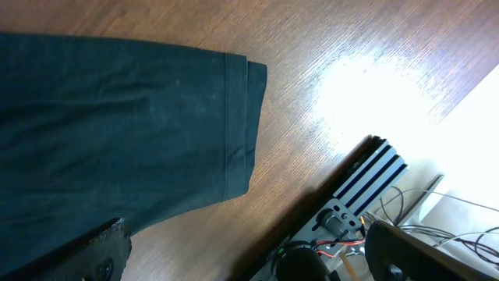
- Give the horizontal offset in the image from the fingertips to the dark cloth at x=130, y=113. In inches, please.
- Left 5.1 inches
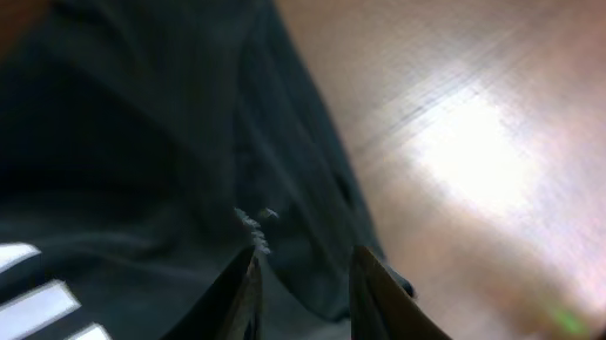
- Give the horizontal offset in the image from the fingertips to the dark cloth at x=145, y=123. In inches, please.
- Left 3.2 inches
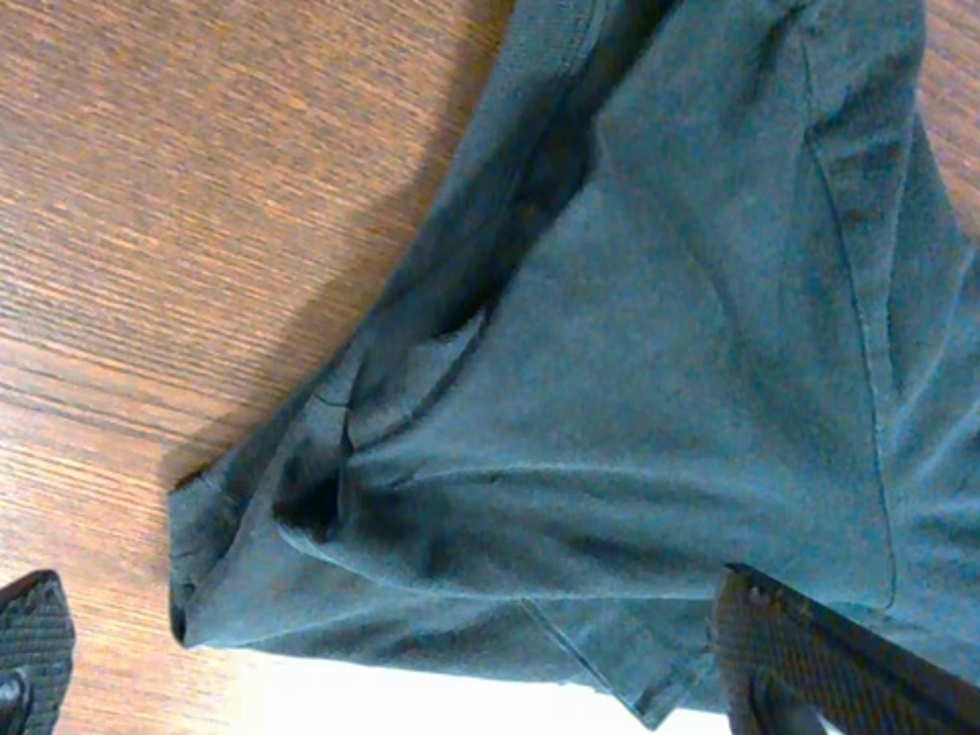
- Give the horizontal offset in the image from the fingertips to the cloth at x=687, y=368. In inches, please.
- Right 3.4 inches
